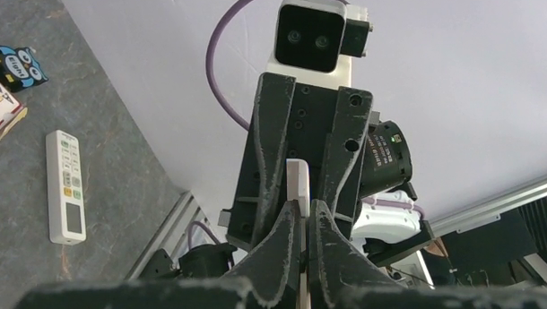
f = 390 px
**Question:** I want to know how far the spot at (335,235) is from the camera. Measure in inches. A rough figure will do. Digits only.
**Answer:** 4

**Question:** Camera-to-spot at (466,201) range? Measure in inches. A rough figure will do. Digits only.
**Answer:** 32

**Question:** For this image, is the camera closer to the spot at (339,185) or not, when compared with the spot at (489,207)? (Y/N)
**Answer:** Y

